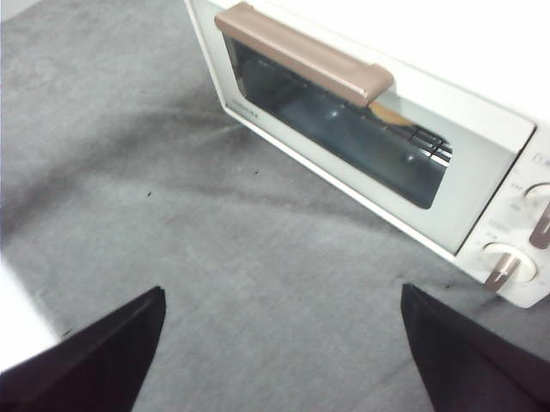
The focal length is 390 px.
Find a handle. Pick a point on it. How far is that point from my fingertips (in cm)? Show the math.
Where the fingertips would meet: at (284, 297), depth: about 12.3 cm
Handle: at (356, 81), depth: about 23.1 cm
Ahead = object depth - fingertip depth = 23.1 - 12.3 = 10.8 cm
Right of the fingertips: about 4.3 cm
Down from the fingertips: about -10.3 cm
Total distance = sqrt(ahead^2 + right^2 + down^2) = sqrt(10.8^2 + 4.3^2 + (-10.3)^2) = 15.5 cm
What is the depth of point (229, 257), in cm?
39.4
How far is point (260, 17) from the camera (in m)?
0.28
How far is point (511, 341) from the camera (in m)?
0.32
